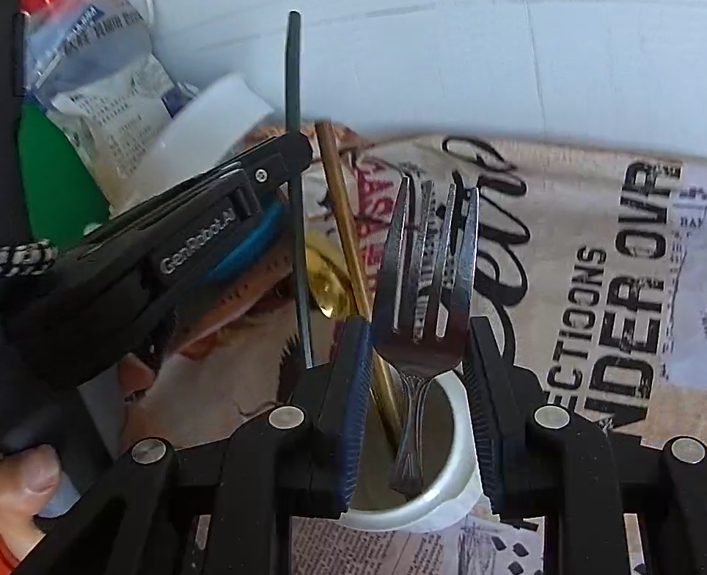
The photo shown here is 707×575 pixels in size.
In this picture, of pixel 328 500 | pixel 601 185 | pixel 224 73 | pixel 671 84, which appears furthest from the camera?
pixel 224 73

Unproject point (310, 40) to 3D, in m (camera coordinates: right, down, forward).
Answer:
(-0.043, -0.212, 0.351)

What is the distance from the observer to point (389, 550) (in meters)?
0.251

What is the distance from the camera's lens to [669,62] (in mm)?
220

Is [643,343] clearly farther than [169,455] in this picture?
Yes

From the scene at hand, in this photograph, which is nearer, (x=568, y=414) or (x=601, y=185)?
(x=568, y=414)

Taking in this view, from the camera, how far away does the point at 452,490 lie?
0.178 metres

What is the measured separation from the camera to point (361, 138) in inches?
15.68

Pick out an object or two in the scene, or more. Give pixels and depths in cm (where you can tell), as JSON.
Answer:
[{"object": "white cup", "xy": [424, 498], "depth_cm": 17.7}, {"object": "thin dark green utensil", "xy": [299, 249]}, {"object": "steel fork", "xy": [422, 355], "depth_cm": 12.0}, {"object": "gold utensil", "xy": [351, 249]}]

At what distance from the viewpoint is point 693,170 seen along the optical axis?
24.6 cm

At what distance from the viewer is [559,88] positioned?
28.5cm

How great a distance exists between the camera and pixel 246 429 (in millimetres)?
81

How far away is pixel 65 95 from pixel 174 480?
0.348 metres

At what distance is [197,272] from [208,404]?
0.932ft

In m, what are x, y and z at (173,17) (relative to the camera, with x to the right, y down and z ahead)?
(-0.202, -0.274, 0.391)

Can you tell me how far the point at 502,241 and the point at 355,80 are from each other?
7.46 inches

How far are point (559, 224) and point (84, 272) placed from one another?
1.114 feet

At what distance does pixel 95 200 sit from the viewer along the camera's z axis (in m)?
0.411
